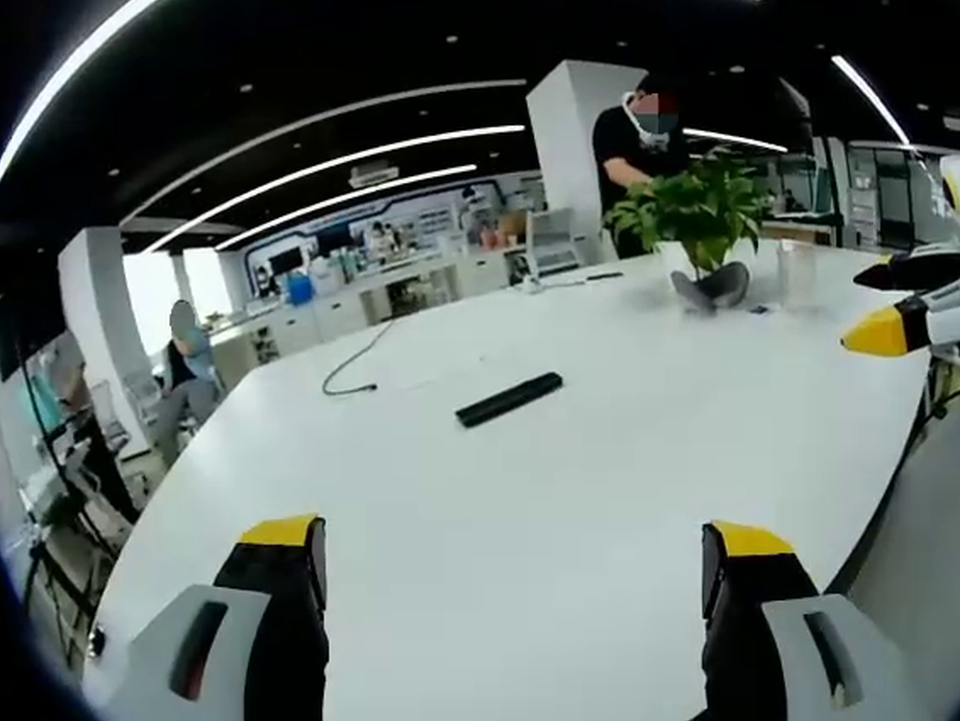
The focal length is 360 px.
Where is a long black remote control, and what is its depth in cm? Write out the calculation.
Position in the image: (497, 404)
Opposite edges: (460, 420), (560, 378)
Size in the image = √((560 - 460)² + (420 - 378)²) = 108 px
True size ≈ 14.8 cm
Distance = focal length · true size / size in the image = 360 · 14.8 / 108 = 49.3 cm
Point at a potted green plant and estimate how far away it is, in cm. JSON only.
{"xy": [706, 206], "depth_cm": 58.4}
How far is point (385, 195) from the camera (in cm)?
513.0
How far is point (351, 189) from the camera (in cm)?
501.6
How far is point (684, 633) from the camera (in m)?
0.149
